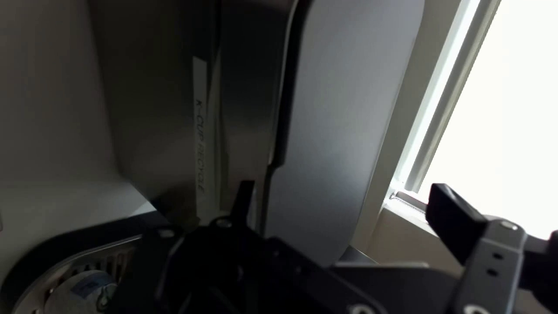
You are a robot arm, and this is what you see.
Q1. What distance separates the lid located at (339, 113) from the camera in inches? Leave out the unit.
A1. 6.9

Q2. What's the distance from my viewpoint to the spot at pixel (77, 168) in inches? Leave out the unit.
A2. 12.4

Q3. Depth reading at the spot at pixel (287, 224) in inches? Leave out the unit.
A3. 7.4

